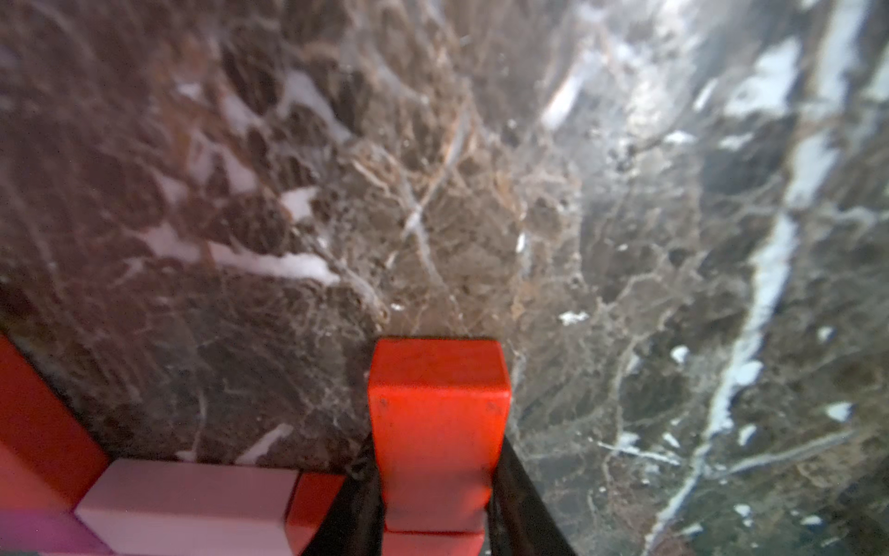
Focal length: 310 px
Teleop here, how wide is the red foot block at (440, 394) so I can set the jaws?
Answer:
About 2.9 centimetres
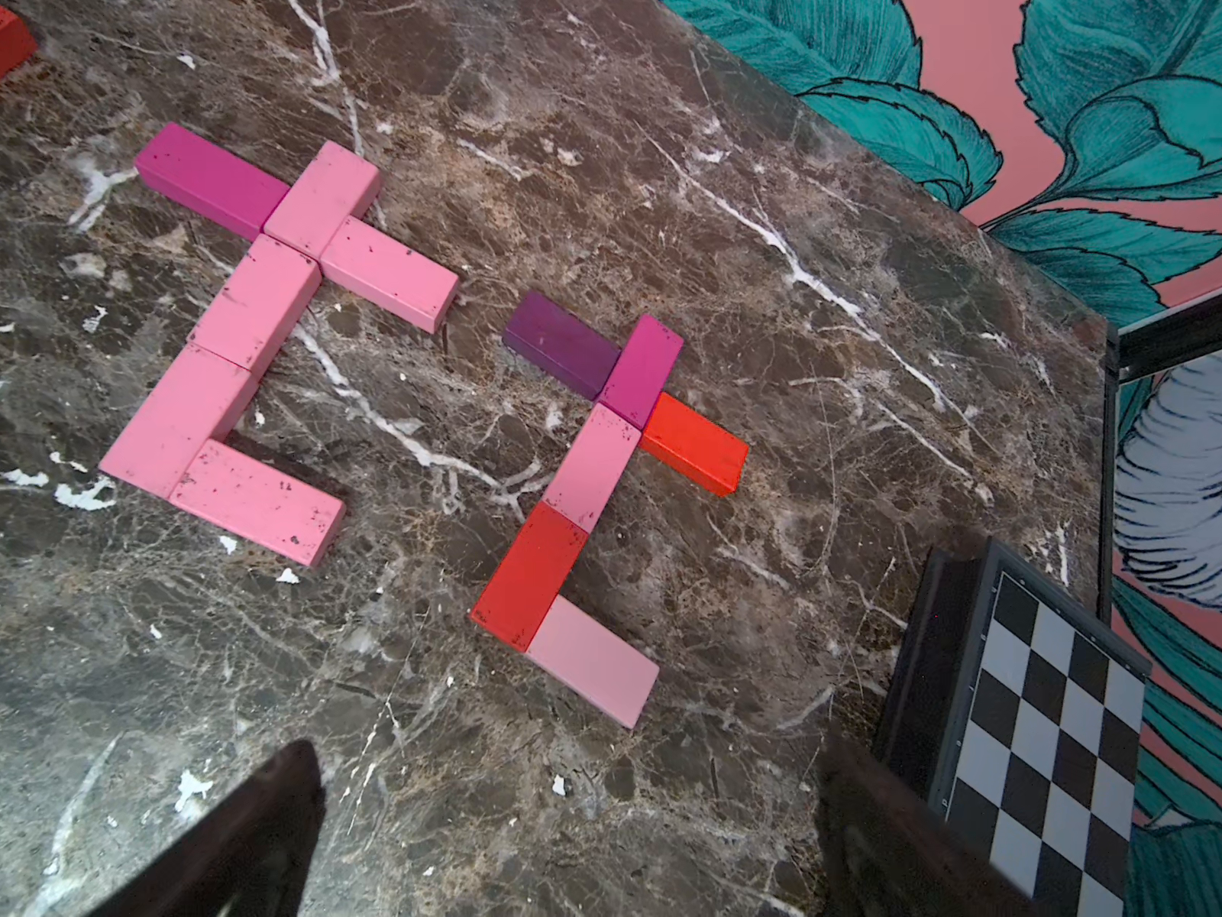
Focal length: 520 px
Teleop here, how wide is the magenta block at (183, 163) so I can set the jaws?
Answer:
About 3.2 centimetres
